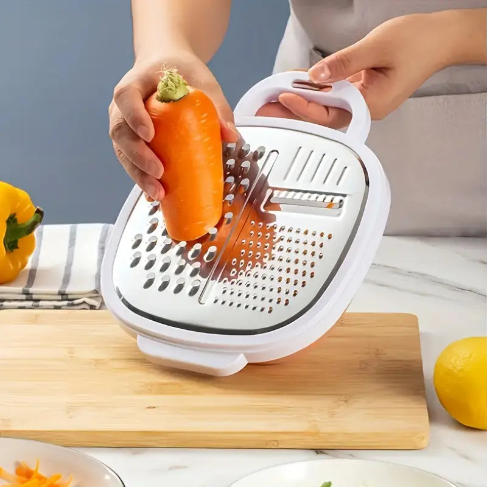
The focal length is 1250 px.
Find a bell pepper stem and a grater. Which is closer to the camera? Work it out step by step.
Bell pepper stem: at (21, 229), depth ~ 119.6 cm
Grater: at (257, 242), depth ~ 95.9 cm
Comparison: 95.9 < 119.6
Closer to the camera: grater
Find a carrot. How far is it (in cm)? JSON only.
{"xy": [187, 157], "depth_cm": 93.3}
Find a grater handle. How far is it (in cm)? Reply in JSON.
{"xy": [324, 98], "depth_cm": 102.4}
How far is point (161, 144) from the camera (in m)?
0.93
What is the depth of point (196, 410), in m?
0.93
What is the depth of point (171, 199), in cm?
95.6
